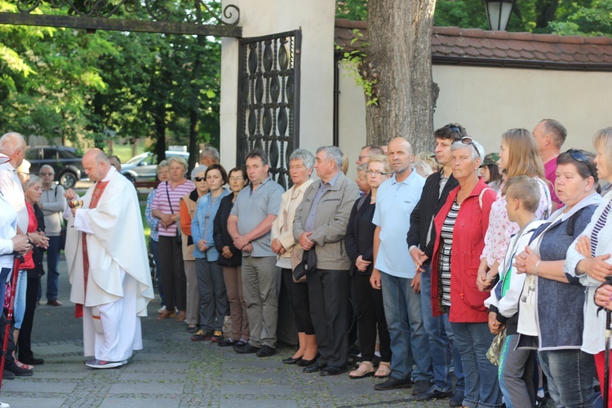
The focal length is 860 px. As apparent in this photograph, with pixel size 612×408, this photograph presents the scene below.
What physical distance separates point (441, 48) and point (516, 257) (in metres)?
6.86

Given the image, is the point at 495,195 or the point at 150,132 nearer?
the point at 495,195

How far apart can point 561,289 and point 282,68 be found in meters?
5.32

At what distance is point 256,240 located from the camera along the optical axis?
885 centimetres

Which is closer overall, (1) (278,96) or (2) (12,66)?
(1) (278,96)

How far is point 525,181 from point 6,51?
13993 millimetres

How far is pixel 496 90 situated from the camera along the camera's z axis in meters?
11.6

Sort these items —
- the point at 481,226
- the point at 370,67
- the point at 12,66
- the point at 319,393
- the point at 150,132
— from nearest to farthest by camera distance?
the point at 481,226 → the point at 319,393 → the point at 370,67 → the point at 12,66 → the point at 150,132

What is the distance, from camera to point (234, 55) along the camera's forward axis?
410 inches

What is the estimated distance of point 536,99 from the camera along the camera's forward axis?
11.7 metres

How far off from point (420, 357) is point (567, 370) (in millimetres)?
2273

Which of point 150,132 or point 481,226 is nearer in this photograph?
point 481,226

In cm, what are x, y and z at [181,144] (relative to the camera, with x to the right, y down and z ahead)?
(-608, -293, 4212)

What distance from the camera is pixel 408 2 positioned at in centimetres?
928

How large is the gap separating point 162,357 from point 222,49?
408 centimetres

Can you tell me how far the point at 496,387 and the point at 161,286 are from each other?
6.10 metres

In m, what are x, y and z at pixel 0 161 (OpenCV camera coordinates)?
(-2.50, -0.34, 7.05)

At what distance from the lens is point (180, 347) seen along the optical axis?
30.6 feet

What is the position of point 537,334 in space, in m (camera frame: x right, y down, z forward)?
(1.33, 0.75, 4.96)

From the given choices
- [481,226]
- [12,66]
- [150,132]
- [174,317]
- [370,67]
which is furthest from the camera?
[150,132]

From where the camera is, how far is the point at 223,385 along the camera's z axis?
24.6 ft

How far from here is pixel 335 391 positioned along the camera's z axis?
23.8 ft

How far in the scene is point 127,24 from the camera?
31.6ft
